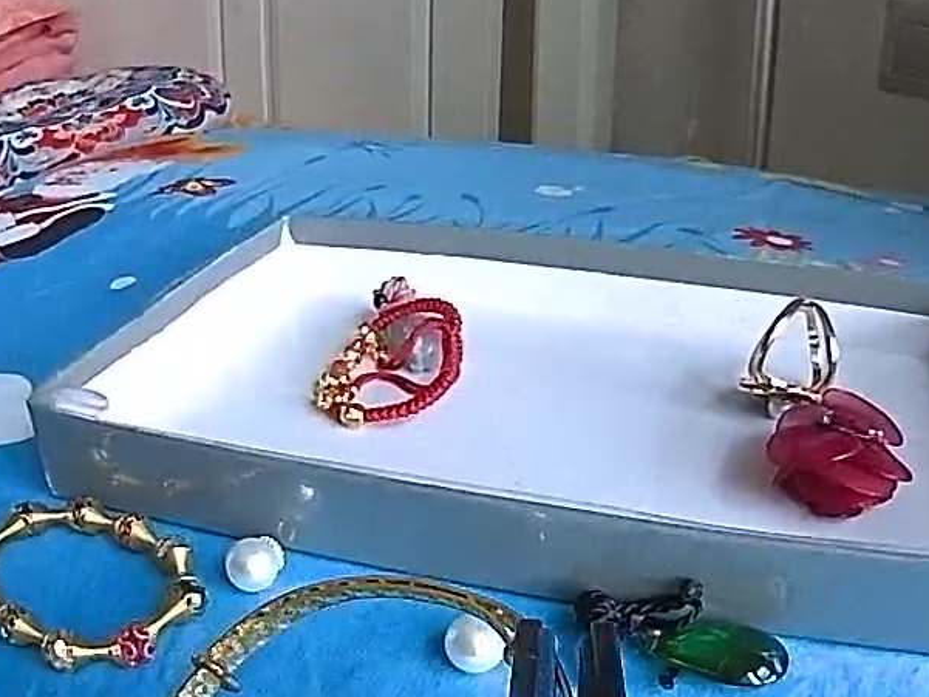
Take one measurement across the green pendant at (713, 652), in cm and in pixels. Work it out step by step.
Real span ≈ 3.2 cm
Edges: (649, 651), (787, 654)
Span in pixels = √((787 - 649)² + (654 - 651)²) = 138 px
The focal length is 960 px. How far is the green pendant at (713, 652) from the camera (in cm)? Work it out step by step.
Distance from the camera = focal length × real span / span in pixels = 960 × 3.2 / 138 = 22.3 cm
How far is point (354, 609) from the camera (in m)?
0.231
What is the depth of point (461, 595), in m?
0.235
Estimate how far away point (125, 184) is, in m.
0.523
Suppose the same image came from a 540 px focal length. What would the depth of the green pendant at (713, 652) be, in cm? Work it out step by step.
Distance from the camera = focal length × real span / span in pixels = 540 × 3.2 / 138 = 12.5 cm
